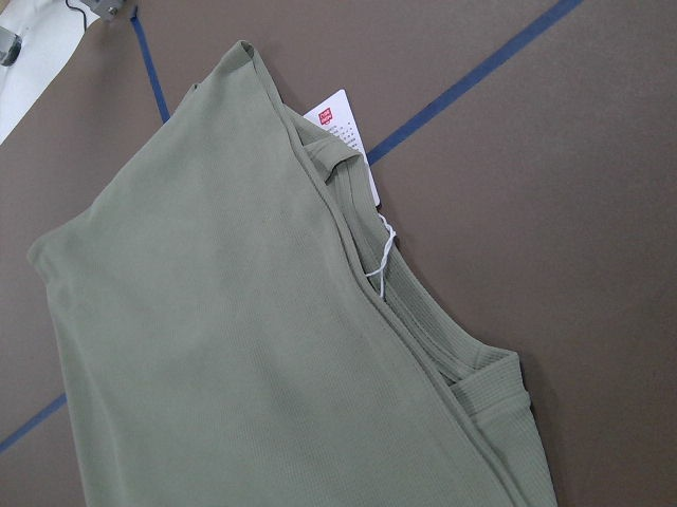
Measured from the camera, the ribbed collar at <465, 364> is 26.6cm away.
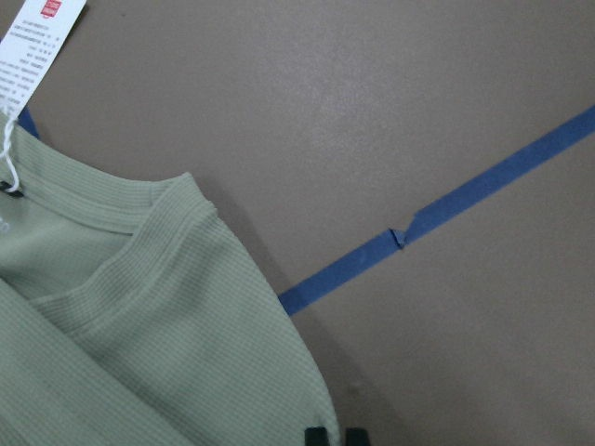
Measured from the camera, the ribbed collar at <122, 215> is 20.3cm away.
